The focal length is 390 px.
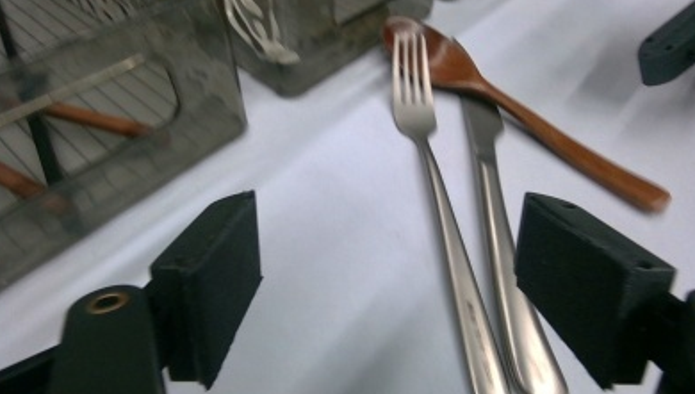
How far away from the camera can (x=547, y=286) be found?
8.6 centimetres

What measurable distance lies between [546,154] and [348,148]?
108 millimetres

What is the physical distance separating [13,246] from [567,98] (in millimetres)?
288

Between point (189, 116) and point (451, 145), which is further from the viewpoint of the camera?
point (451, 145)

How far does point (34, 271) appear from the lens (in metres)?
0.155

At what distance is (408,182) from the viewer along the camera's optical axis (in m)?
0.192

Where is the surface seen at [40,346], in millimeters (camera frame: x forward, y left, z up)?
(139, 109, -53)

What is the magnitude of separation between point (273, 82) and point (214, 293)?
172mm

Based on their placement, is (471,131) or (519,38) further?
(519,38)

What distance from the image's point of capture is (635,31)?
294mm

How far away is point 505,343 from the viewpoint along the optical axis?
0.142 m

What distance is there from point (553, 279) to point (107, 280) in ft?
0.516

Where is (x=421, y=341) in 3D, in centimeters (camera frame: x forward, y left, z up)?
(14.5, -2.8, -5.4)

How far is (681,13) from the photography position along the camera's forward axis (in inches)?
7.85

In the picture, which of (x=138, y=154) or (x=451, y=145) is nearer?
(x=138, y=154)

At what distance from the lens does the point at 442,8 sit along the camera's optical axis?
300 millimetres

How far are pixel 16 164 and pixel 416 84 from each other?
206 millimetres

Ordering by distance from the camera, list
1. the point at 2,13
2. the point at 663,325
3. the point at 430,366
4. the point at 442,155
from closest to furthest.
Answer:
1. the point at 663,325
2. the point at 430,366
3. the point at 442,155
4. the point at 2,13

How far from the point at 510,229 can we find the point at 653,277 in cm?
11.7

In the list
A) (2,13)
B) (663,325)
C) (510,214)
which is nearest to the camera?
(663,325)

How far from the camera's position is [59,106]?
0.628 feet

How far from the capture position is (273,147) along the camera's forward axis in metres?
0.202

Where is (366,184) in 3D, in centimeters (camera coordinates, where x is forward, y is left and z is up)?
(19.0, -0.9, 0.6)
